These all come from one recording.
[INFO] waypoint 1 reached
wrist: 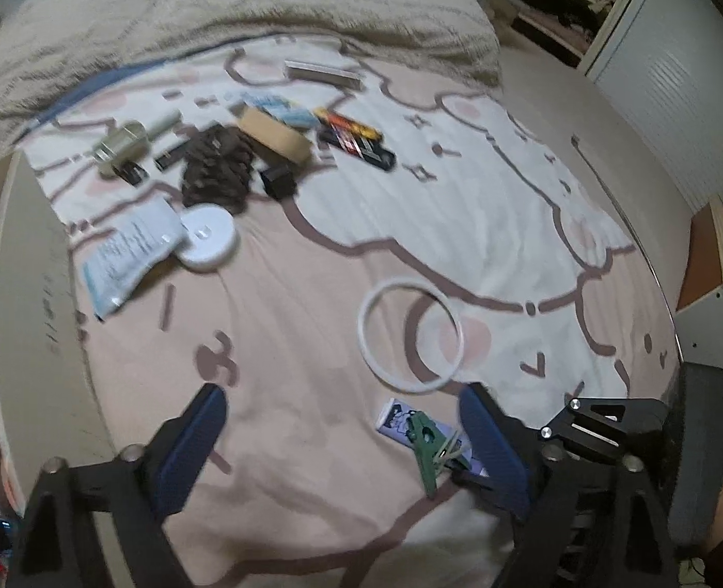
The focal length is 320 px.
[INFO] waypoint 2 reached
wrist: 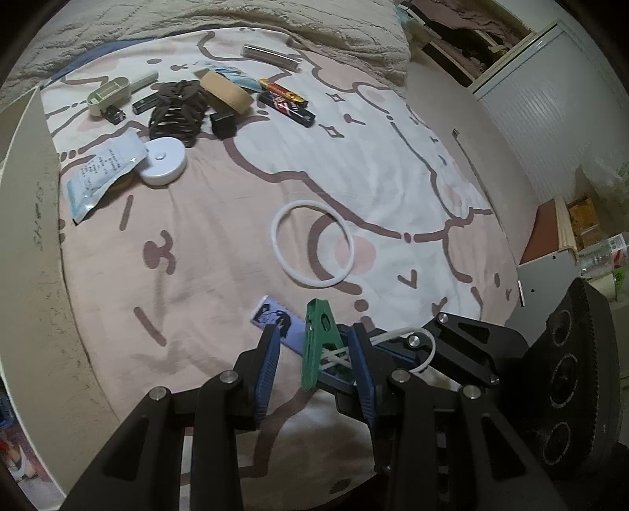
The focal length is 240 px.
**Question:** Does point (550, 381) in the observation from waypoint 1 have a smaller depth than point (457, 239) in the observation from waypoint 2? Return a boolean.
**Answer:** true

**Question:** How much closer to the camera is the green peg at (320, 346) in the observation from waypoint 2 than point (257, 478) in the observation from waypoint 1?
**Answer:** 3.3 centimetres

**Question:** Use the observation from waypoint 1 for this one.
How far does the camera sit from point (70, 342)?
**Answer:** 14.4 centimetres

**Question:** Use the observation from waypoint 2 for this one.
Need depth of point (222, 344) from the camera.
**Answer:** 16.1 centimetres

